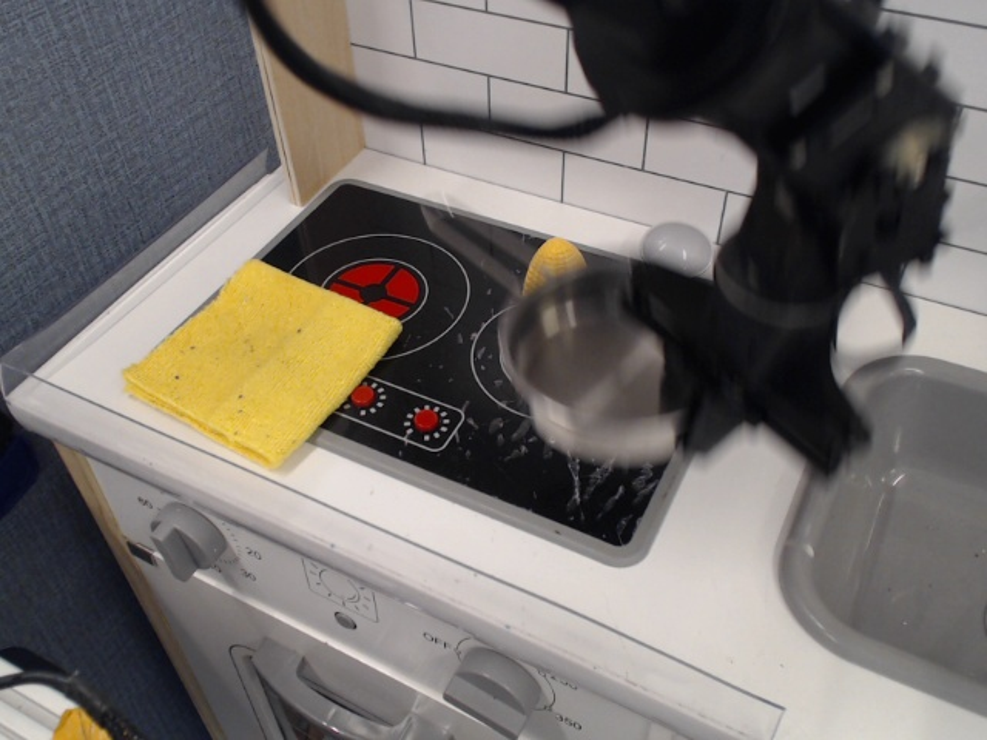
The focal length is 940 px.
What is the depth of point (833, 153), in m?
0.207
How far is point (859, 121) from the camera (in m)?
0.200
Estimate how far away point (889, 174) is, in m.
0.218
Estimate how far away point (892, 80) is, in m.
0.192
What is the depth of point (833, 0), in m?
0.177
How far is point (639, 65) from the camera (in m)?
0.166
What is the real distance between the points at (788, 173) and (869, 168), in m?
0.022
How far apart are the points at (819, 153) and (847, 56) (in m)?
0.021
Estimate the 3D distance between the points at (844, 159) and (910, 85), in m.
0.021
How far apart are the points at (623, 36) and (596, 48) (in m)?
0.006
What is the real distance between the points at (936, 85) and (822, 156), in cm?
2.7
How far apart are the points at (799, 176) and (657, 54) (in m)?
0.067
